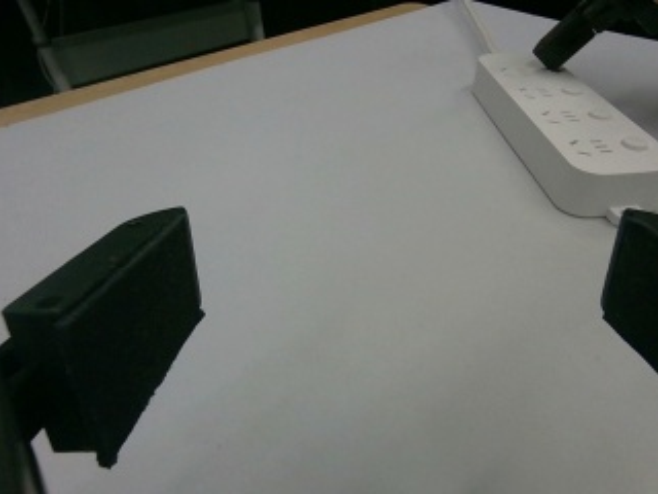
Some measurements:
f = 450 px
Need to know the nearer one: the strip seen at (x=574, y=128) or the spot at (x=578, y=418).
The spot at (x=578, y=418).

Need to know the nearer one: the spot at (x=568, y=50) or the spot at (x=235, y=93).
The spot at (x=568, y=50).

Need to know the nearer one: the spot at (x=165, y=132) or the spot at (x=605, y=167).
The spot at (x=605, y=167).

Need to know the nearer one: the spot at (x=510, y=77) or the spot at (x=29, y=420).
The spot at (x=29, y=420).

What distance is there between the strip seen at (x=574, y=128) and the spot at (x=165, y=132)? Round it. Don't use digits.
Thirty-one centimetres.

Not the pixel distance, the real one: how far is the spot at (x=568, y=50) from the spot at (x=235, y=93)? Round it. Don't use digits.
Twenty-nine centimetres.

